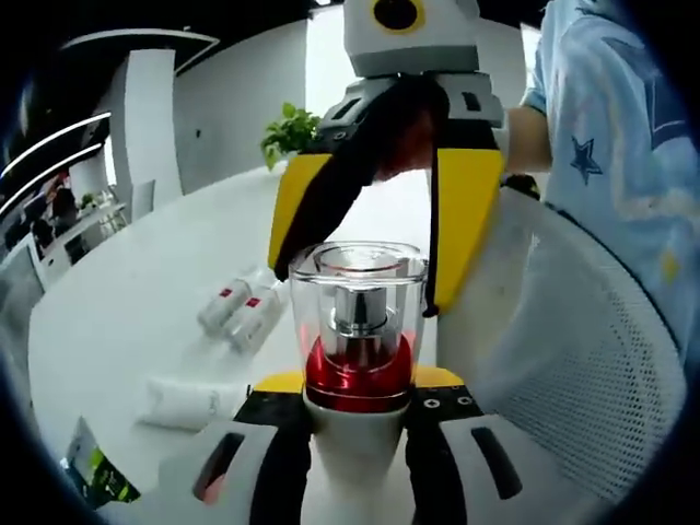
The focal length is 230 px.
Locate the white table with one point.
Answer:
[131, 306]

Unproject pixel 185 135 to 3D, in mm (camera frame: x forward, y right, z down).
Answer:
(2415, -2553, -1922)

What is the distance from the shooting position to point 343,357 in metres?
0.069

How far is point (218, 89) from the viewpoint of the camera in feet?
6.838

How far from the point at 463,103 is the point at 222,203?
84.7cm

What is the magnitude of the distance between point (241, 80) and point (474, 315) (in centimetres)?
337.7

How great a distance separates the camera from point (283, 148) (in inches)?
38.82

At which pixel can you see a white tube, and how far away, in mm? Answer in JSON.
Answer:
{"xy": [186, 399], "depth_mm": 138}

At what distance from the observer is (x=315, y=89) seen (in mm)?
2003

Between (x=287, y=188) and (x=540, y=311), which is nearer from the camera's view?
(x=287, y=188)

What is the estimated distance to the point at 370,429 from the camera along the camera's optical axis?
0.071m

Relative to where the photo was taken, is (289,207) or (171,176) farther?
(171,176)

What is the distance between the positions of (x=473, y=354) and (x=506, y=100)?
259.7 centimetres

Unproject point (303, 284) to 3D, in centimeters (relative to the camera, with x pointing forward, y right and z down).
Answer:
(6.8, -1.5, 0.7)

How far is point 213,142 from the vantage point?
8.121ft

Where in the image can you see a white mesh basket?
[580, 361]

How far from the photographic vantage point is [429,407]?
2.62 inches

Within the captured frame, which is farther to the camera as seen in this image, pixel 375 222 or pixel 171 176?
pixel 171 176

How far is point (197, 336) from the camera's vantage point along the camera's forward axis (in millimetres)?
228
